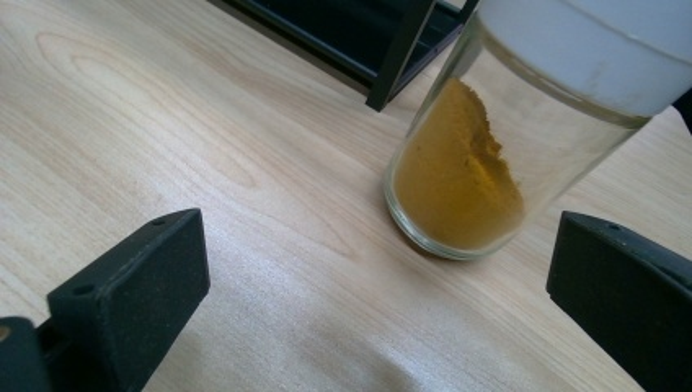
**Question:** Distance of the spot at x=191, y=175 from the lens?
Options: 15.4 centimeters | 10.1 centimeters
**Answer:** 10.1 centimeters

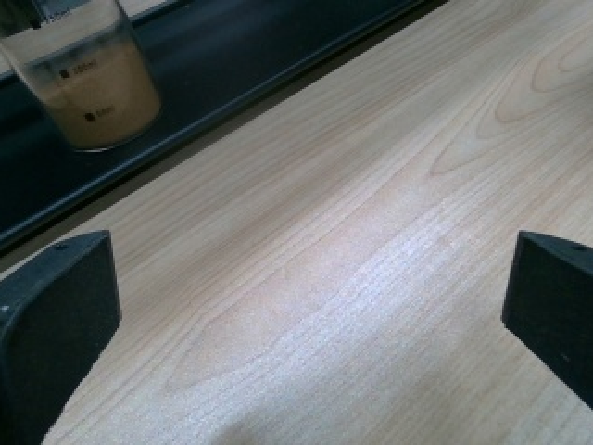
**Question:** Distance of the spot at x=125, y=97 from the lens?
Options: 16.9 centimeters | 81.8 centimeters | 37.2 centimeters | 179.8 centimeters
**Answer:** 16.9 centimeters

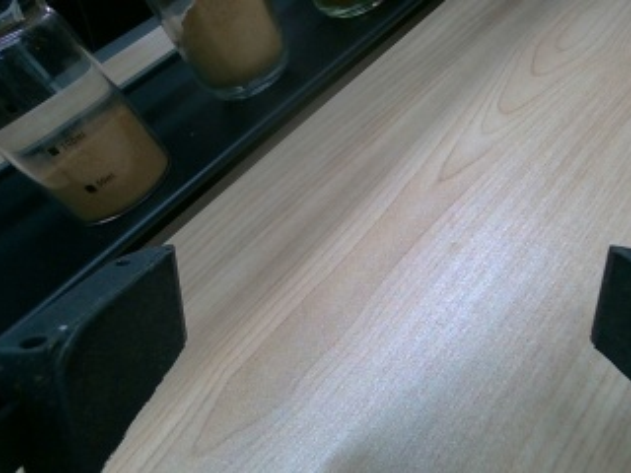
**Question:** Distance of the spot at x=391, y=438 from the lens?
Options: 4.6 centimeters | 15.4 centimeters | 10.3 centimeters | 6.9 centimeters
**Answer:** 10.3 centimeters

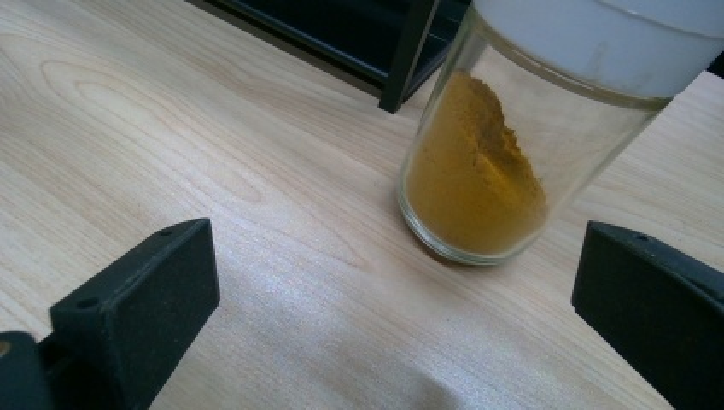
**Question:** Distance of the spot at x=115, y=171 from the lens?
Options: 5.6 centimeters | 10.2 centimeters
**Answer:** 10.2 centimeters

